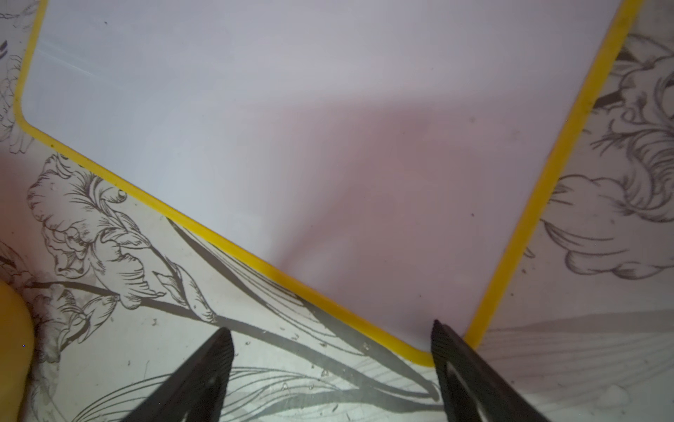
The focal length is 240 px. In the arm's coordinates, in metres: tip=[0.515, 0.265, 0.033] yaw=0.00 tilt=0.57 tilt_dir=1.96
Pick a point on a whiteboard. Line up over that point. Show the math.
Whiteboard: at (347, 130)
Going straight down, the gripper lands at: (341, 325)
Error right in the picture ~ 0.003 m
Error up in the picture ~ 0.085 m
Picture right, in the arm's axes = (cos(yaw), sin(yaw)) = (cos(0.00), sin(0.00)) = (1.000, 0.000)
Picture up, in the arm's axes = (-sin(yaw), cos(yaw)) = (0.000, 1.000)
Move = error right * picture right + error up * picture up = 0.003 * (1.000, 0.000) + 0.085 * (0.000, 1.000) = (0.003, 0.085) m
New position = tip + move = (0.515, 0.265) + (0.003, 0.085) = (0.518, 0.350) m
Distance to move = sqrt(0.003**2 + 0.085**2) = 0.085 m
Lined up already (within 0.02 m)? 0.085 >= 0.02, so no
